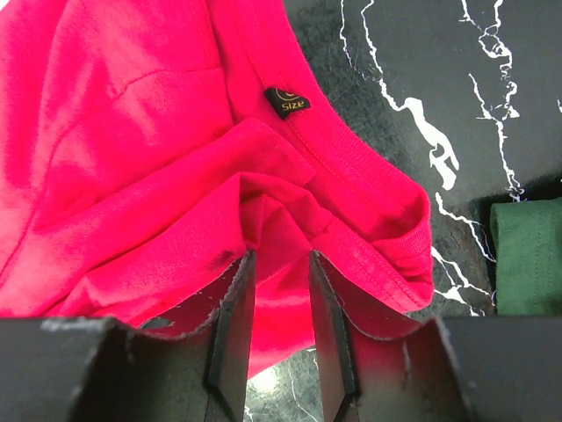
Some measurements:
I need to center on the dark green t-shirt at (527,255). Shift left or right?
right
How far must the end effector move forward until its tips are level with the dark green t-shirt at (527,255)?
0.014 meters
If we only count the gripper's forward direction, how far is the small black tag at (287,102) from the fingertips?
0.061 meters
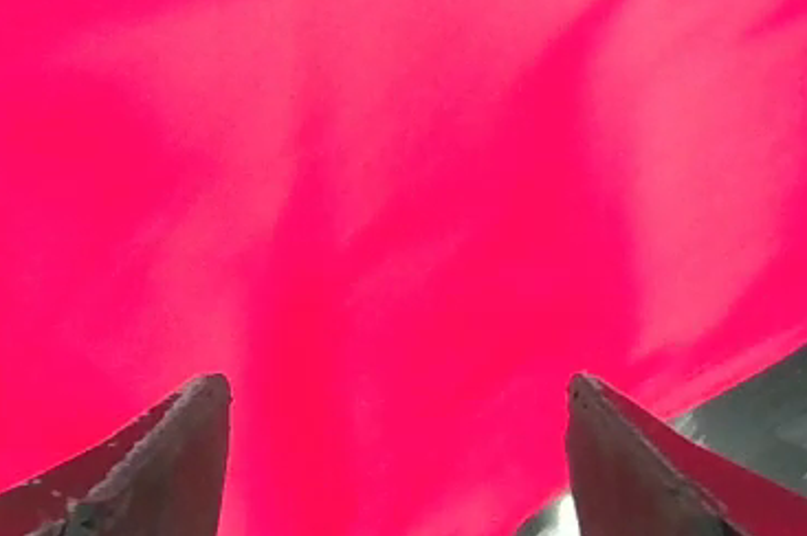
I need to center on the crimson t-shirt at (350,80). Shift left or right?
left
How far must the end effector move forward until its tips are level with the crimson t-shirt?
0.197 meters
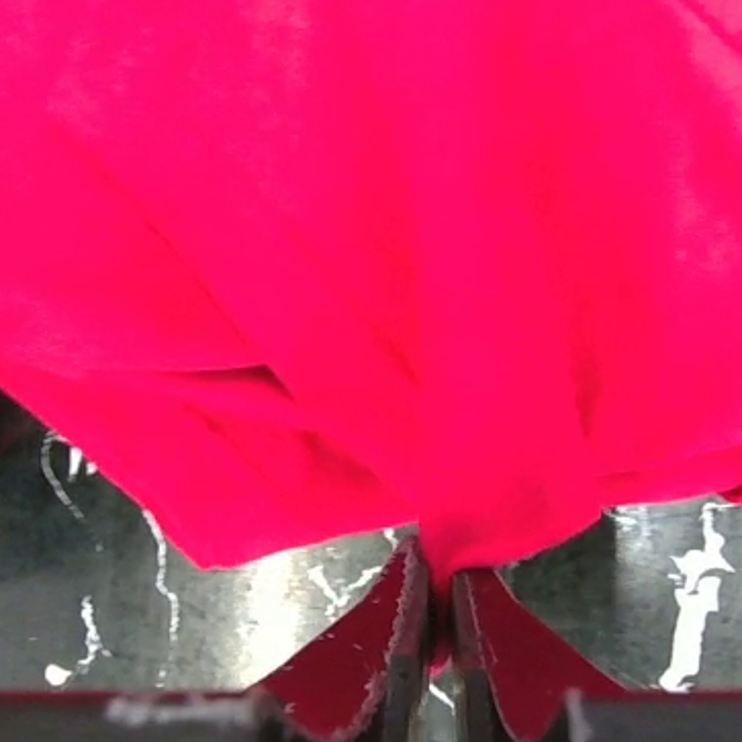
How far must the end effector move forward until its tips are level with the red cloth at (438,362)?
0.031 meters
